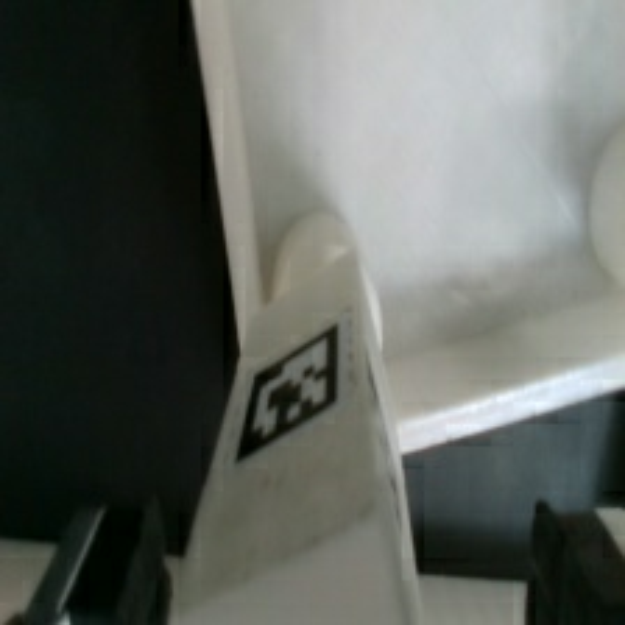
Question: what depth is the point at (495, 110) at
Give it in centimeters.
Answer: Roughly 15.1cm.

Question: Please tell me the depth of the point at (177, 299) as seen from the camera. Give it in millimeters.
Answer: 154mm or so.

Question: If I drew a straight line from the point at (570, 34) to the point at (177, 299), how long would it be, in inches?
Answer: About 5.6in, straight-line.

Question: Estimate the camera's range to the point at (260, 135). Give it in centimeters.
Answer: Around 14.4cm.

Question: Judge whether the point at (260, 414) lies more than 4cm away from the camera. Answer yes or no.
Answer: yes

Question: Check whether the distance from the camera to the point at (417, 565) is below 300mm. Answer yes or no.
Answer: yes

